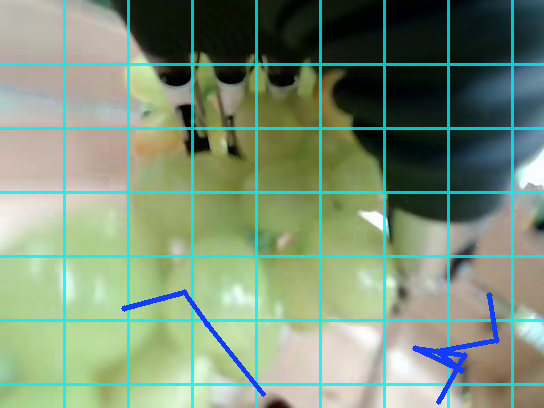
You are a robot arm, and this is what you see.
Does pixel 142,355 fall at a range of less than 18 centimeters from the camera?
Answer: Yes.
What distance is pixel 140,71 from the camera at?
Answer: Estimated at 12.1 centimeters.
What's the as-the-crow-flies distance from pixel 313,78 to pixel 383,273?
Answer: ~7.8 centimeters
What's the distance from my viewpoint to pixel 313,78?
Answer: Close to 10.5 centimeters.
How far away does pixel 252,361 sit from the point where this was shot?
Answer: 9.5 centimeters, roughly.
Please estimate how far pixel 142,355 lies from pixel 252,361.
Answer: Just about 3.7 centimeters.
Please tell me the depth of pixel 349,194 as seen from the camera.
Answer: Around 9.0 centimeters.
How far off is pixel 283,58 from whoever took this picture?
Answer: Depth: 8.0 centimeters.
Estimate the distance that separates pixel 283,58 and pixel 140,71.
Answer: Roughly 7.8 centimeters.
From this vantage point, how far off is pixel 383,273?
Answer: Its depth is about 8.2 centimeters.
